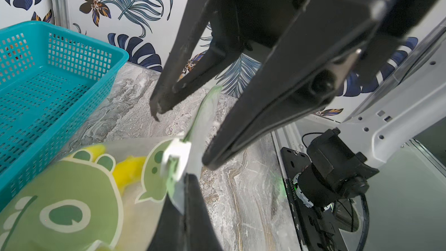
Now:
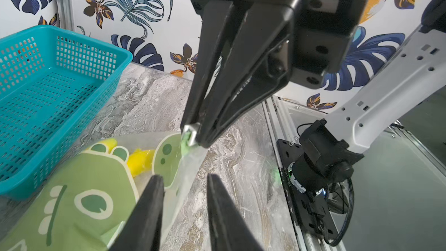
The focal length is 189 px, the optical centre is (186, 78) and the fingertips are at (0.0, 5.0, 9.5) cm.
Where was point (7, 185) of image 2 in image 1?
out of view
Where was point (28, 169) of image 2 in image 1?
[5, 180]
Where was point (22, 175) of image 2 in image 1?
out of view
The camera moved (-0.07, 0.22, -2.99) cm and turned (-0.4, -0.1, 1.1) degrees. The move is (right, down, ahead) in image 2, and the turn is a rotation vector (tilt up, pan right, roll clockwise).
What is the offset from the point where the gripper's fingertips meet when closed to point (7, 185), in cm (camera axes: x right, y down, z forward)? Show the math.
In image 1: out of view, so can't triangulate
Estimated depth ≈ 20.9 cm
Right of the camera ≈ -19.8 cm
Down from the camera ≈ 11.2 cm
From the fingertips = (right, down, depth) - fingertips = (-19.8, 11.2, 20.9) - (0.0, 5.0, 9.5) = (-19.8, 6.2, 11.4) cm
Between the fingers? no
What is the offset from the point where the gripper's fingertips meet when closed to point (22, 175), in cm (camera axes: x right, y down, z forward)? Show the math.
In image 1: out of view, so can't triangulate
Estimated depth ≈ 22.1 cm
Right of the camera ≈ -19.2 cm
Down from the camera ≈ 10.7 cm
From the fingertips = (right, down, depth) - fingertips = (-19.2, 10.7, 22.1) - (0.0, 5.0, 9.5) = (-19.2, 5.7, 12.6) cm
Between the fingers? no
